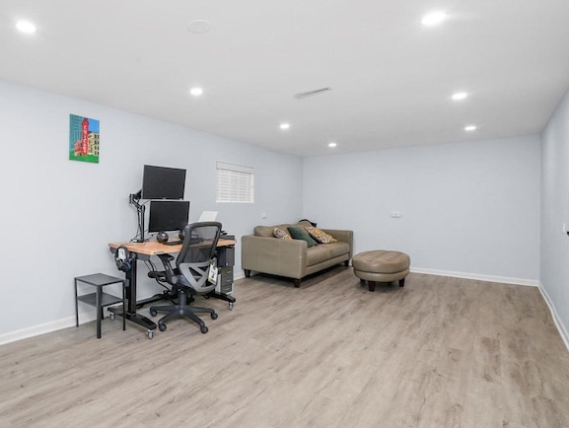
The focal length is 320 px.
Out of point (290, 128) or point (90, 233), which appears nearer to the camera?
point (90, 233)

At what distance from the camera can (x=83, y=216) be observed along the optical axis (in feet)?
11.1

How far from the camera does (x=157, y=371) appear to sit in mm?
2468

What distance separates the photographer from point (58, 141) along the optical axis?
316 centimetres

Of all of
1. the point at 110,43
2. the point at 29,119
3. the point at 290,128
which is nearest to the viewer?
the point at 110,43

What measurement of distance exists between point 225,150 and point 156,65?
2.71m

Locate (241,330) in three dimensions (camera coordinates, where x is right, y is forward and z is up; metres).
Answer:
(-0.45, 3.29, -1.19)

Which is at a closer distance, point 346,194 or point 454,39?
point 454,39

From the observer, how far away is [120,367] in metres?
2.51

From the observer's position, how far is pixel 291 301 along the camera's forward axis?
14.2 feet

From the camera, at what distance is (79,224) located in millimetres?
3349

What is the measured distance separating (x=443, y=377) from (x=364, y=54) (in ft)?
8.19

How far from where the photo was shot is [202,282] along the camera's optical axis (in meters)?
3.31

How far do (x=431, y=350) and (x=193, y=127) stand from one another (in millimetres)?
3978

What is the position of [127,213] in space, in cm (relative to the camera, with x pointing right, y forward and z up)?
(-190, 380, 1)

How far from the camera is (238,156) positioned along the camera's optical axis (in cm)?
552

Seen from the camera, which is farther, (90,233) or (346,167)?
(346,167)

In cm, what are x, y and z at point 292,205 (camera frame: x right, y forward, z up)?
(16, 707, 19)

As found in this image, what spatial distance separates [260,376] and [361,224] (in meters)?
4.71

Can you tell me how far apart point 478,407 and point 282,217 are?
4932mm

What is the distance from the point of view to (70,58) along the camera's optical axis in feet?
7.84

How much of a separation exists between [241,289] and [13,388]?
2.94 meters

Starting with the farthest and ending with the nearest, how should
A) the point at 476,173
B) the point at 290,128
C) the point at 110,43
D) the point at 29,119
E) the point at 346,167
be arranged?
the point at 346,167, the point at 476,173, the point at 290,128, the point at 29,119, the point at 110,43
